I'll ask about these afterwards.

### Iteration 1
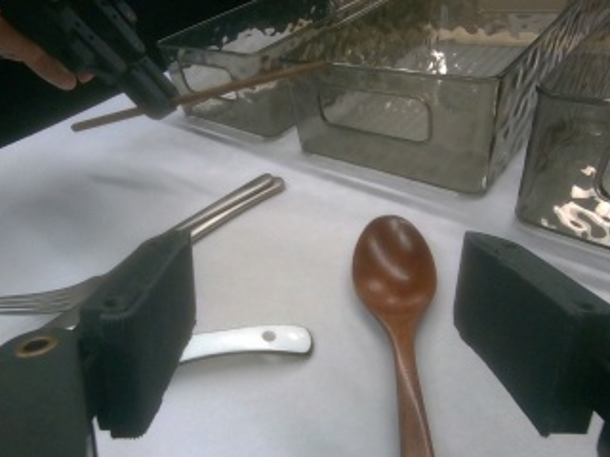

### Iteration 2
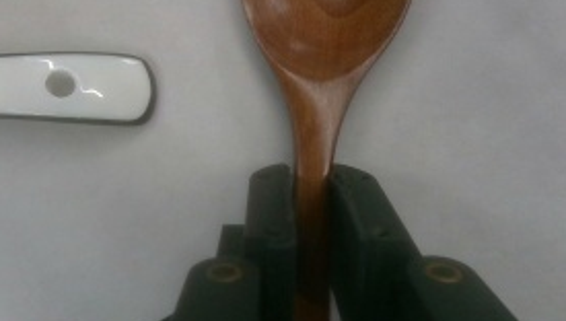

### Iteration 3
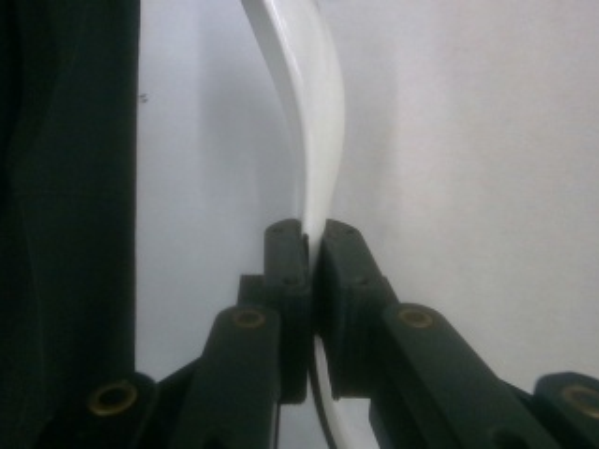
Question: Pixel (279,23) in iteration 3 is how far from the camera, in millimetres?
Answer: 84 mm

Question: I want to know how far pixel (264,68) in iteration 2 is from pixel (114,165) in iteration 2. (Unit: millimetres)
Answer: 45 mm


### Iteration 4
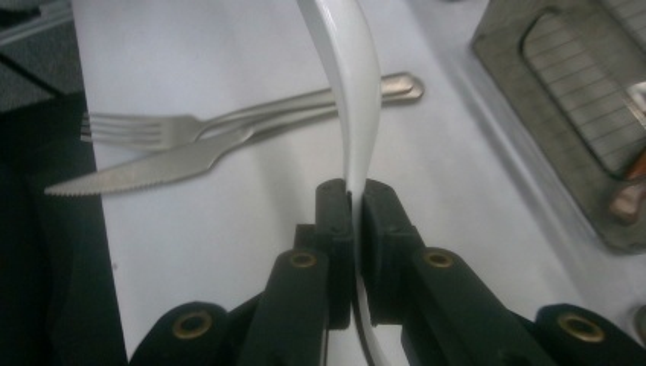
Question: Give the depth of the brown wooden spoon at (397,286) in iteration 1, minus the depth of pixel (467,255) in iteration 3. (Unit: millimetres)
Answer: 75 mm


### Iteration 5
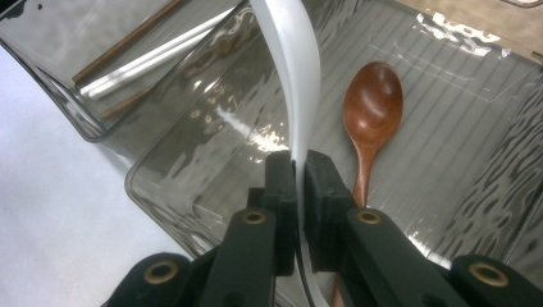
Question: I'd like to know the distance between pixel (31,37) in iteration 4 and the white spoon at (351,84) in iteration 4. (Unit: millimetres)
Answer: 1442 mm

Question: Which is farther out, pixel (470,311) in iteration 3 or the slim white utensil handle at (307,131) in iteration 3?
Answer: pixel (470,311) in iteration 3

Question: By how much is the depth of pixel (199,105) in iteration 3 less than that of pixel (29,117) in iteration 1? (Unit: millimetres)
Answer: 964 mm

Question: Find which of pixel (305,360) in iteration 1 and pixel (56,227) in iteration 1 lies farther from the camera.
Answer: pixel (56,227) in iteration 1

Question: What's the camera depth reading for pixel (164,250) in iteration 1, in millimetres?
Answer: 85 mm

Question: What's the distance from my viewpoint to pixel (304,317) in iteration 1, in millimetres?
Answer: 215 mm

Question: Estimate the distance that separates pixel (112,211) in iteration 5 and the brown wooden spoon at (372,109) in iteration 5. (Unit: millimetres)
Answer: 214 mm

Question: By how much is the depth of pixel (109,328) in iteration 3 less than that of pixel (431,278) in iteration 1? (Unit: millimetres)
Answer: 88 mm

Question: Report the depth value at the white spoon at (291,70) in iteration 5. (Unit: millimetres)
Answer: 84 mm

